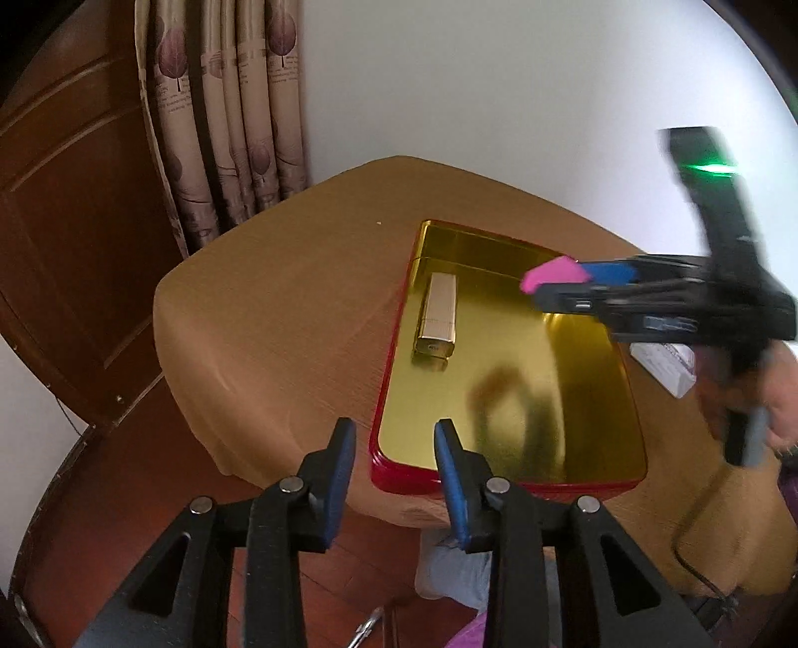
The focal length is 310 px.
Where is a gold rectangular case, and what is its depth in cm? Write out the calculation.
Pixel: (439, 314)
Edges: (421, 312), (455, 318)
Apparent size = √((455 − 421)² + (318 − 312)²) = 35 px
True size ≈ 2.9 cm
Distance = focal length × true size / apparent size = 310 × 2.9 / 35 = 25.7 cm
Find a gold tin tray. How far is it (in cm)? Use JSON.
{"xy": [589, 439], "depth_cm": 20.3}
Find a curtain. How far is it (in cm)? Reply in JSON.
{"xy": [225, 125], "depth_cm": 54.2}
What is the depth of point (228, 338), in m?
0.272
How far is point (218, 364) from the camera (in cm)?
25.6
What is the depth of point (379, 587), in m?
0.564
